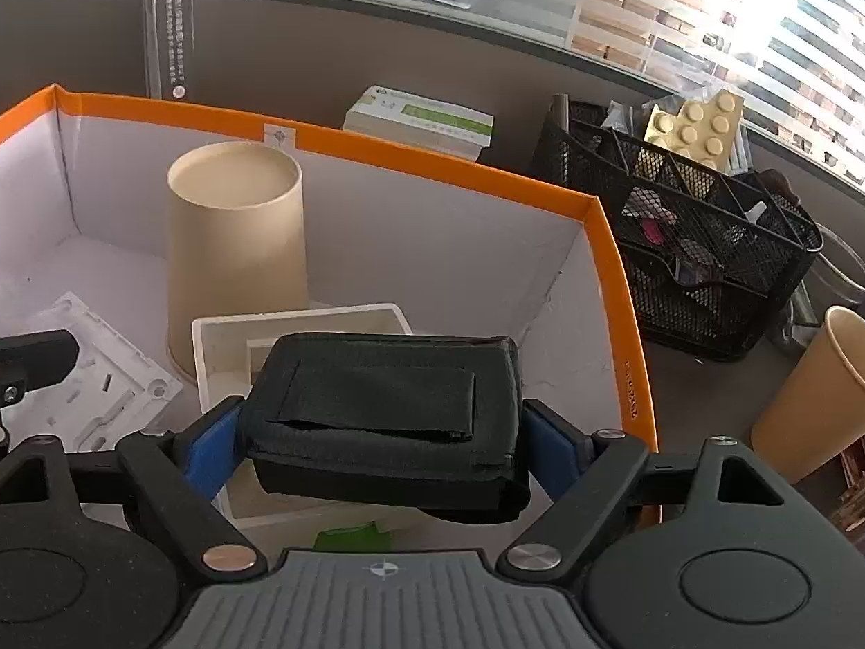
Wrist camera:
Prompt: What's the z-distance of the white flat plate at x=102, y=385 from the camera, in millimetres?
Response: 180 mm.

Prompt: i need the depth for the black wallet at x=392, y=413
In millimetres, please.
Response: The camera is 123 mm from the black wallet at x=392, y=413.

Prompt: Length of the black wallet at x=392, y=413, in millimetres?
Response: Estimated 69 mm.

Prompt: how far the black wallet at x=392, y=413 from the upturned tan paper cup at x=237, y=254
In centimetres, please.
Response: approx 9.5 cm

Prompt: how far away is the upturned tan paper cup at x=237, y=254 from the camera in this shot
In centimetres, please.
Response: About 18.8 cm.

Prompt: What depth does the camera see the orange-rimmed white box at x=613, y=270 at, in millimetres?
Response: Looks like 175 mm.

